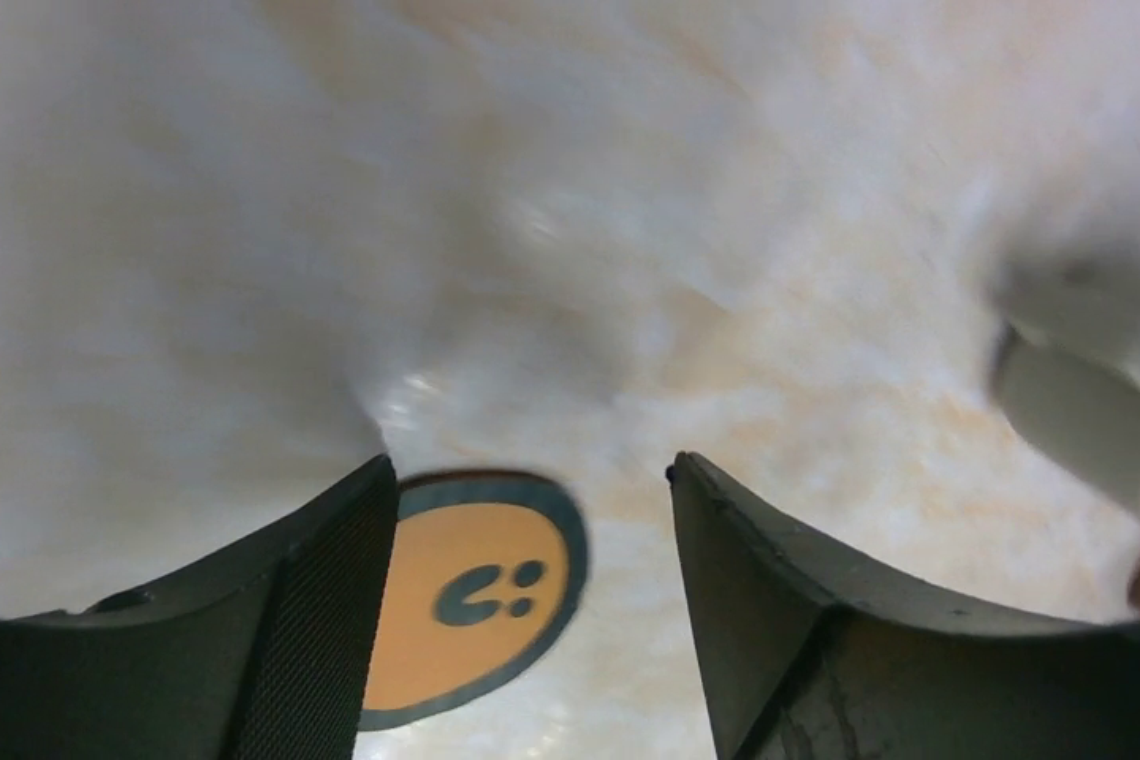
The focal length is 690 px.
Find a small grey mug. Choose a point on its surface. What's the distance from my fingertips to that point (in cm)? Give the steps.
Where the fingertips would meet: pixel (532, 469), depth ~ 14.9 cm
Small grey mug: pixel (1096, 360), depth ~ 16.4 cm
Forward = object depth - fingertip depth = 16.4 - 14.9 = 1.5 cm
Right of the fingertips ~ 13.7 cm
Down from the fingertips ~ -2.4 cm
Total distance = sqrt(forward**2 + right**2 + down**2) = sqrt(1.5**2 + 13.7**2 + (-2.4)**2) = 14.0 cm
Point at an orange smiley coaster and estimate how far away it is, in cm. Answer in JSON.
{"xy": [485, 581], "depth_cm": 17.7}
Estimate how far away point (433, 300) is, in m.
0.13
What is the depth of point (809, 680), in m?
0.07
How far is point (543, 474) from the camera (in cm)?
16.7
